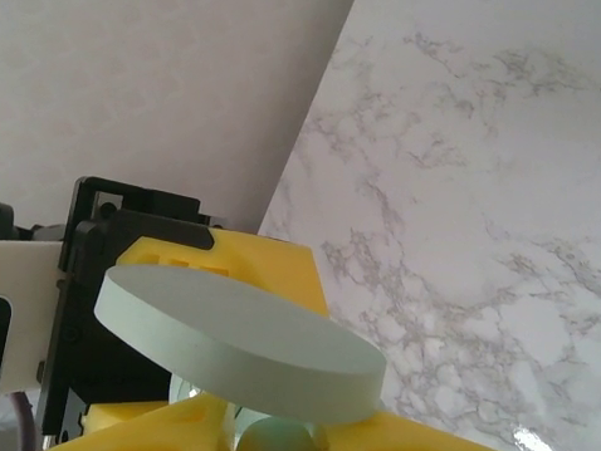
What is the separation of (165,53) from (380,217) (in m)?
0.366

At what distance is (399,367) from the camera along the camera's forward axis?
479 mm

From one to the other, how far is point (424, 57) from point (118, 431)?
546 millimetres

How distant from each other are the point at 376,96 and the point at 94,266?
0.508m

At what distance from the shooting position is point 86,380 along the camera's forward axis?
0.157 meters

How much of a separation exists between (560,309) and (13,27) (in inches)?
24.96

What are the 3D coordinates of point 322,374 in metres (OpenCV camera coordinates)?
(0.003, 0.021, 0.070)

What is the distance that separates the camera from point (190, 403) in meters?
0.083

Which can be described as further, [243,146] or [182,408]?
[243,146]

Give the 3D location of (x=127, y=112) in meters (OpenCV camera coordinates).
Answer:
(-0.236, -0.154, 0.663)

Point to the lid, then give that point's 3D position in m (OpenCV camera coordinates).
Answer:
(235,333), at (-0.010, 0.016, 0.075)

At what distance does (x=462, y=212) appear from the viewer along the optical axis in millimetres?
460

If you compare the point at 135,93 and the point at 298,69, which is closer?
the point at 135,93

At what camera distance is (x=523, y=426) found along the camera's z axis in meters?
0.371

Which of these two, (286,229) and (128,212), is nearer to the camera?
(128,212)

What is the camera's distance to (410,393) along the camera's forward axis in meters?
0.461

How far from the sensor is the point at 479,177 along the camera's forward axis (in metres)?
0.452

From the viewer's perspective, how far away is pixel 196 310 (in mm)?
80
